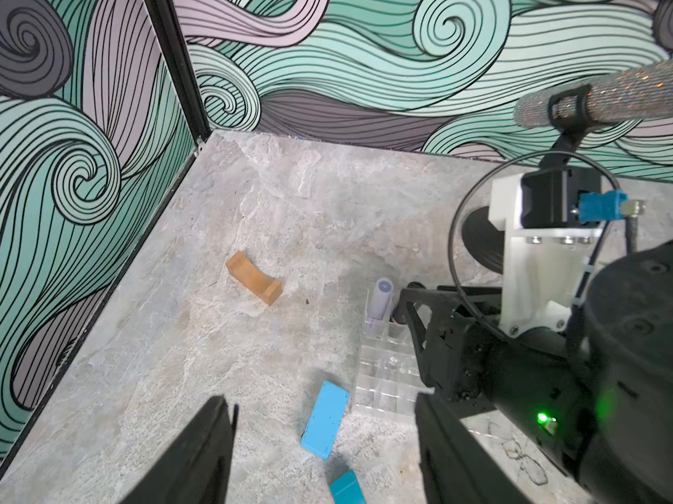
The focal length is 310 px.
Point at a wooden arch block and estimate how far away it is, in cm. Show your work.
Location: (253, 278)
Endpoints: (228, 259), (279, 297)
Size in the image = sqrt((279 - 228)**2 + (297 - 259)**2) = 64 px
True size ~ 8.2 cm
Depth = focal length * true size / size in the image = 310 * 8.2 / 64 = 39.7 cm
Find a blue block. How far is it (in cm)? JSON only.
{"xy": [325, 419], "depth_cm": 28.9}
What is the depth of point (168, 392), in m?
0.33
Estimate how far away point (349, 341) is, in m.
0.36
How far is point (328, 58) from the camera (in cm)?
50.1
